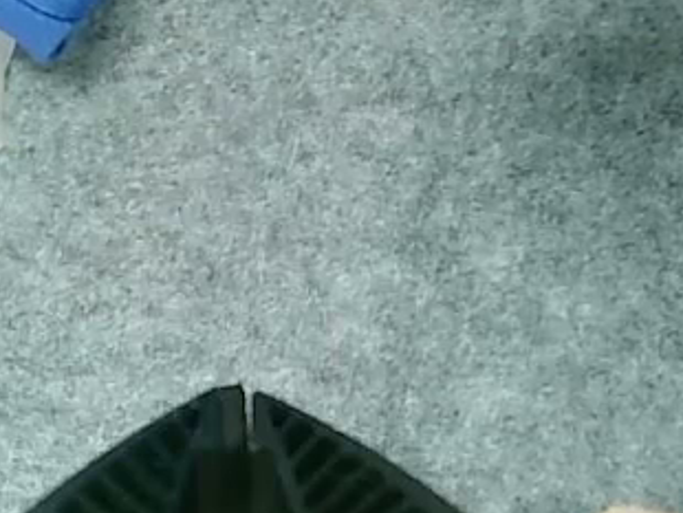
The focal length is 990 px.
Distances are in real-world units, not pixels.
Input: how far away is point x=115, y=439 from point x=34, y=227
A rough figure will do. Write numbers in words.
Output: Fifty-four millimetres
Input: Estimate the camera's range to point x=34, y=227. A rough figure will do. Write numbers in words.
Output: Two hundred thirty millimetres
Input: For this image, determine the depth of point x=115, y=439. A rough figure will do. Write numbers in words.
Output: Two hundred thirty-seven millimetres
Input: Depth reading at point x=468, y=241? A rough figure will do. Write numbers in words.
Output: Two hundred fourteen millimetres
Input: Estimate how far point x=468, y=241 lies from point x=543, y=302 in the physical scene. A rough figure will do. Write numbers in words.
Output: Twenty millimetres
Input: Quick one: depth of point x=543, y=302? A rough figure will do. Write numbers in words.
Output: Two hundred thirteen millimetres
